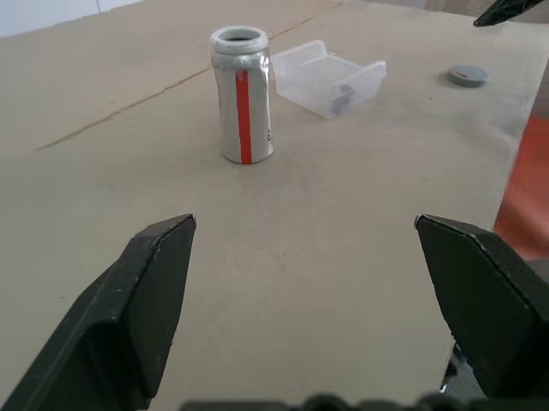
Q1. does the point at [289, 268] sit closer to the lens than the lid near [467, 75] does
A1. Yes.

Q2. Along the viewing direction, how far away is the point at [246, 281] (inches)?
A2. 8 inches.

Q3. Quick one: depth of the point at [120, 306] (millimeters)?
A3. 60 millimeters.

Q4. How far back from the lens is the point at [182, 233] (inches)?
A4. 3 inches.

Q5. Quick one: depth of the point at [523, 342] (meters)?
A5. 0.06 meters.

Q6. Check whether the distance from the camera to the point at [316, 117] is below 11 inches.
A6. No.

